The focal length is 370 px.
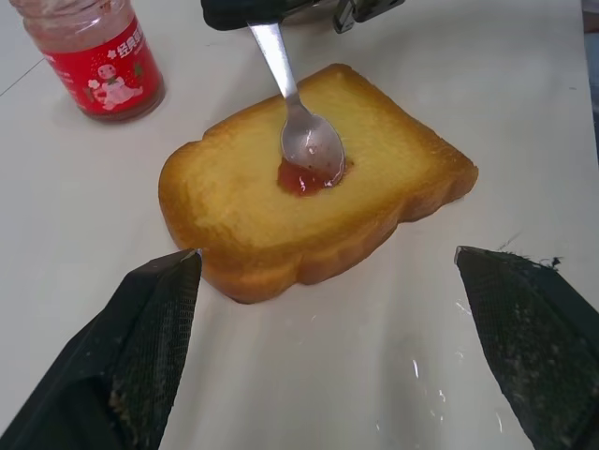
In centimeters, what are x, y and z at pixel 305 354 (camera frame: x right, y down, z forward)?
(0.3, 5.2, 15.0)

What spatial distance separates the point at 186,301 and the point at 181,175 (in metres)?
0.109

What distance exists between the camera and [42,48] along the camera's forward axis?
0.197 metres

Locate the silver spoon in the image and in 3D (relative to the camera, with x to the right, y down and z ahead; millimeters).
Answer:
(313, 144), at (6, -37, 166)

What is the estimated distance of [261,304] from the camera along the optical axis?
0.164 metres

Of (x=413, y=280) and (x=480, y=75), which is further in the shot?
(x=480, y=75)

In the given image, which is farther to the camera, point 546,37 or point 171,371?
point 546,37

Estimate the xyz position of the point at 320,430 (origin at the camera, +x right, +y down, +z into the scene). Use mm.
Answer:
(8, 75, 135)

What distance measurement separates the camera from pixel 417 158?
0.573 ft

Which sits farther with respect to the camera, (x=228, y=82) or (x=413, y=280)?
(x=228, y=82)

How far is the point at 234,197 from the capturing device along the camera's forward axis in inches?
6.76

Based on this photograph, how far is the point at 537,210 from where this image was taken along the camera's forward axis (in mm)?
181

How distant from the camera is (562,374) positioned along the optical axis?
62 millimetres

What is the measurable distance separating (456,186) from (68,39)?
21.1 cm

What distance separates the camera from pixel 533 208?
0.596 ft

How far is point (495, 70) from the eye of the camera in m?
0.242

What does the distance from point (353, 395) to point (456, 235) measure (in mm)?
89

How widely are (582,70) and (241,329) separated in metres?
0.269
